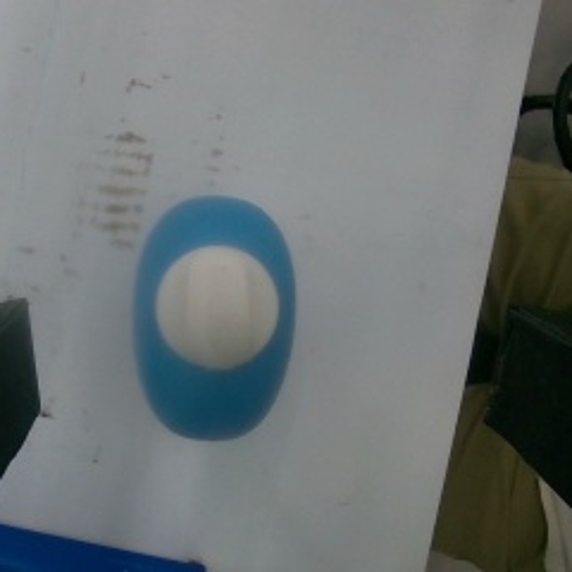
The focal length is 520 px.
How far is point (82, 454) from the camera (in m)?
0.325
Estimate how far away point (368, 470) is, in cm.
32.9
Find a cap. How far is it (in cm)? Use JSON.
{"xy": [218, 308], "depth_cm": 12.9}
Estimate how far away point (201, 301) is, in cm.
13.0
